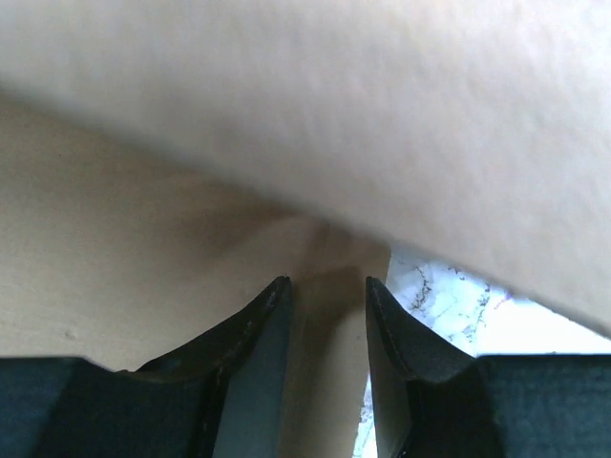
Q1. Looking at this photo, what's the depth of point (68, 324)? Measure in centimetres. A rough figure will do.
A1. about 13 centimetres

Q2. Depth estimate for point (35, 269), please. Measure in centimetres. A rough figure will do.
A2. about 13 centimetres

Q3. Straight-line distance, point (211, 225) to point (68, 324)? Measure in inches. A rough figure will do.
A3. about 2 inches

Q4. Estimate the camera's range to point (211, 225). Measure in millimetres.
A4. about 151 millimetres

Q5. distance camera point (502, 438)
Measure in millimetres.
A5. about 29 millimetres

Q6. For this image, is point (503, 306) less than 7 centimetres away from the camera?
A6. no

